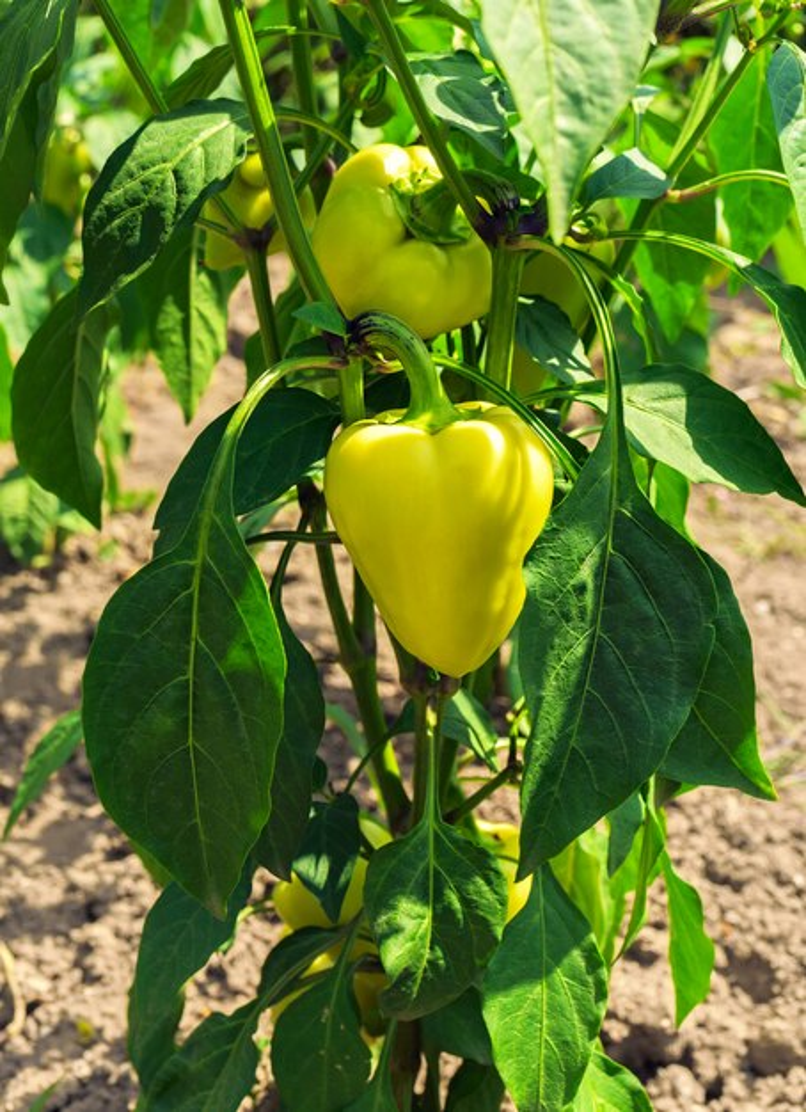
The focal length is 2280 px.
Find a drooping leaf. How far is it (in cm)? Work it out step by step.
Pixel: (190, 700)
Opposite edges: (183, 885), (233, 427)
Apparent size = √((233 - 183)² + (885 - 427)²) = 461 px
Physical size ≈ 14.8 cm
Depth = focal length · physical size / apparent size = 2280 · 14.8 / 461 = 73.2 cm
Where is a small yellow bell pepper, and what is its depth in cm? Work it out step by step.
Pixel: (439, 517)
Opposite edges: (396, 322), (460, 674)
Apparent size = √((460 - 396)² + (674 - 322)²) = 358 px
Physical size ≈ 11.4 cm
Depth = focal length · physical size / apparent size = 2280 · 11.4 / 358 = 72.6 cm
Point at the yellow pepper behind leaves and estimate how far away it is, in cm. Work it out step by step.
Pixel: (391, 249)
Opposite edges: (338, 173), (458, 327)
Apparent size = √((458 - 338)² + (327 - 173)²) = 195 px
Physical size ≈ 6.6 cm
Depth = focal length · physical size / apparent size = 2280 · 6.6 / 195 = 77.2 cm
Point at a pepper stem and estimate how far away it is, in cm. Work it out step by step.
Pixel: (412, 365)
Opposite edges: (370, 313), (448, 423)
Apparent size = √((448 - 370)² + (423 - 313)²) = 135 px
Physical size ≈ 4.3 cm
Depth = focal length · physical size / apparent size = 2280 · 4.3 / 135 = 72.6 cm
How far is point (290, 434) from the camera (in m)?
0.78
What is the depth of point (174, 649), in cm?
73.2
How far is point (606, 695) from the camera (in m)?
0.71
